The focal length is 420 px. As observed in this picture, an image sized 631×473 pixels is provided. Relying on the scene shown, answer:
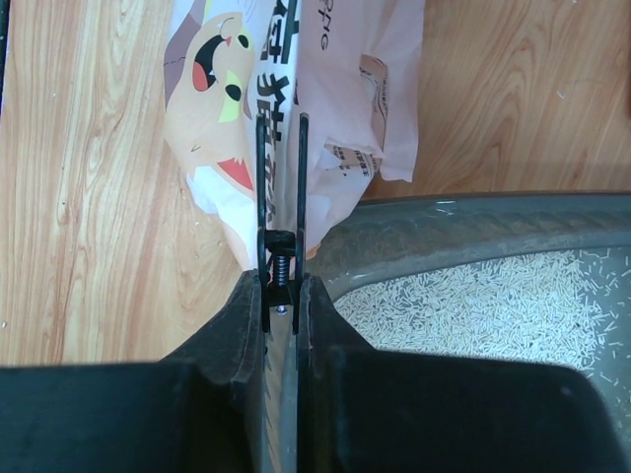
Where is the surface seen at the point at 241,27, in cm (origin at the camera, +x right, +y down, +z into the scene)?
(-3.6, -10.1, 20.0)

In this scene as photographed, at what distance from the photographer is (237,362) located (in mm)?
75

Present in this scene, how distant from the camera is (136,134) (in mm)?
310

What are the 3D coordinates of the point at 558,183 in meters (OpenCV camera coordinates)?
(0.190, -0.042, 0.347)

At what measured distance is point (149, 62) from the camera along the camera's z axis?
300 mm

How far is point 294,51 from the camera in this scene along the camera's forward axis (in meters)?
0.145

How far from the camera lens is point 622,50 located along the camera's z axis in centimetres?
32.8

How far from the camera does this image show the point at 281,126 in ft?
0.479

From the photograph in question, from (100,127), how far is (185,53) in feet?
0.407

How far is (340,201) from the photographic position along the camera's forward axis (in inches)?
8.98

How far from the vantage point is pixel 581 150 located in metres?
0.342

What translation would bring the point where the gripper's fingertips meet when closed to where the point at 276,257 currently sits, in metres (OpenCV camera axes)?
(0.006, -0.010, -0.012)

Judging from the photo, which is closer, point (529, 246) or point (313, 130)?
point (313, 130)

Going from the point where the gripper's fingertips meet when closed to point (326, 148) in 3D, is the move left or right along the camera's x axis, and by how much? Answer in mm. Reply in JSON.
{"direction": "right", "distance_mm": 24}

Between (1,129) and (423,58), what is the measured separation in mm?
321

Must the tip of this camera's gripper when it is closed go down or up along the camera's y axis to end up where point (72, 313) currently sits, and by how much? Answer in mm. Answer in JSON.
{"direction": "down", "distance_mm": 47}

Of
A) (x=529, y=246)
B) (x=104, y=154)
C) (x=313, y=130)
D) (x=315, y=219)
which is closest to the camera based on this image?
(x=313, y=130)

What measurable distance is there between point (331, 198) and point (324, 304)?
0.117 meters

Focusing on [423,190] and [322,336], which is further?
[423,190]

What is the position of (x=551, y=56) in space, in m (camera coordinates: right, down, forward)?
(0.174, -0.133, 0.325)

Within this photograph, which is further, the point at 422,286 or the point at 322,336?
the point at 422,286

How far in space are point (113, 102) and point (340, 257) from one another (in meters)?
0.210

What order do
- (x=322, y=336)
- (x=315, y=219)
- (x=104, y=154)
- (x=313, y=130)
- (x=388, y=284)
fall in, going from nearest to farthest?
(x=322, y=336), (x=313, y=130), (x=315, y=219), (x=104, y=154), (x=388, y=284)

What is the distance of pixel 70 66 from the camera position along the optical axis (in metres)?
0.295

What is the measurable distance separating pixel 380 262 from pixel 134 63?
23.0 cm

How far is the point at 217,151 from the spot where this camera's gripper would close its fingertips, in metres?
0.096

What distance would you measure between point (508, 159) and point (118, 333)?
344mm
